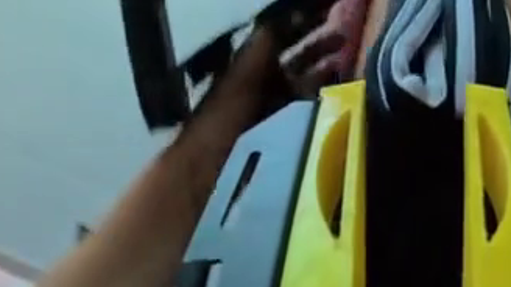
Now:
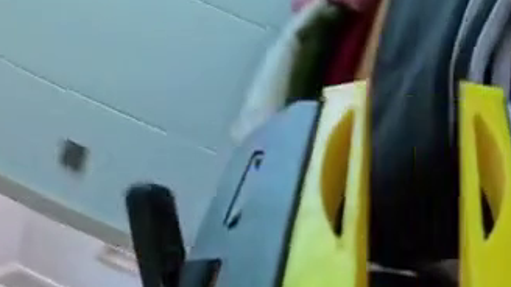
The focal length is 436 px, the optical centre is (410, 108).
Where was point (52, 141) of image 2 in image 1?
[65, 225]
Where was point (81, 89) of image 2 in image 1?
[84, 172]
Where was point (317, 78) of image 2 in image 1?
hidden
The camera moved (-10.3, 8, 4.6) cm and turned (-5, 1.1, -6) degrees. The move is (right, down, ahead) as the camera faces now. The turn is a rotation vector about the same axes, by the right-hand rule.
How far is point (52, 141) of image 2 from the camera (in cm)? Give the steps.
Match in image 1: (65, 225)
Lens distortion: too large to triangulate
Estimated depth ~ 175.5 cm
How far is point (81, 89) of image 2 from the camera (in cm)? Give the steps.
Match in image 1: (84, 172)
Lens distortion: too large to triangulate
Estimated depth ~ 181.7 cm
